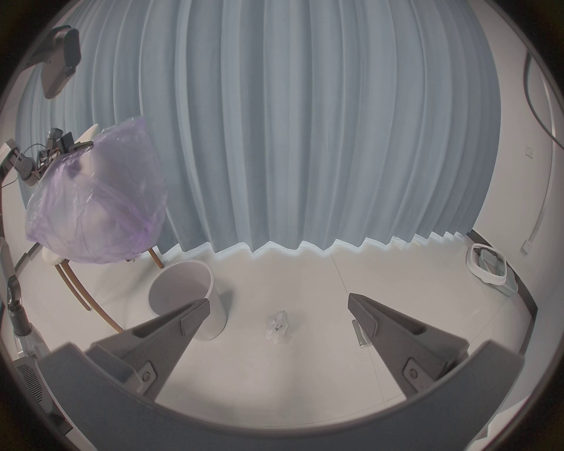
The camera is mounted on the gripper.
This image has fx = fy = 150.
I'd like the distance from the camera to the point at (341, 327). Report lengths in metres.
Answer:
0.482
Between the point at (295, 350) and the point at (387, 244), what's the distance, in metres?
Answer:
0.760
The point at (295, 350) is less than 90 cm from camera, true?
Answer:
yes
